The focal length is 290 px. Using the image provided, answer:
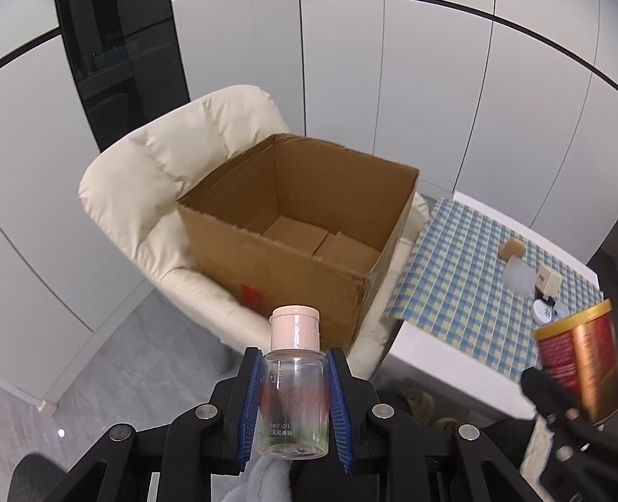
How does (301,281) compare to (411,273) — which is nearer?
(301,281)

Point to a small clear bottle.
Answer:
(293,390)

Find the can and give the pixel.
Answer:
(579, 362)

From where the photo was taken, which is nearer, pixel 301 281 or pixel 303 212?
pixel 301 281

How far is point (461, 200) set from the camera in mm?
711

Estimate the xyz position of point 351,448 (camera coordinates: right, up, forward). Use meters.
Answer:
(0.013, -0.054, 0.066)

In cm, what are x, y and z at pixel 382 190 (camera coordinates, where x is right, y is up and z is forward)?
(13.8, 11.5, 52.5)

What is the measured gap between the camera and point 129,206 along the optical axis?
41.3 cm

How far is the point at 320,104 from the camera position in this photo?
1.458 m

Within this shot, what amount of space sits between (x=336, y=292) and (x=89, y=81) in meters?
0.845

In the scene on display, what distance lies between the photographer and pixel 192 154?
1.783 feet

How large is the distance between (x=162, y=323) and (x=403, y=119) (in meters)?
1.402

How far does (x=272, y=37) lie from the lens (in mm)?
1048

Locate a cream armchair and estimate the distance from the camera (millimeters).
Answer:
[143,192], 441 millimeters

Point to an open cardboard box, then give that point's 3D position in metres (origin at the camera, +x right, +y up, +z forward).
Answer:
[293,258], at (-0.018, -0.009, 0.333)

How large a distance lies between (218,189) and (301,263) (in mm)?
240

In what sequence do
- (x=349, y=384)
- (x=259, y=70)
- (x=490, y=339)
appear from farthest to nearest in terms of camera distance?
(x=259, y=70), (x=490, y=339), (x=349, y=384)

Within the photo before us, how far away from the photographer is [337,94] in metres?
1.364

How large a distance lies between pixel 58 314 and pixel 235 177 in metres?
0.780

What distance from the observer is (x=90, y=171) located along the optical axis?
1.230ft

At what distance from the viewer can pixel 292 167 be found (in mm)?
592
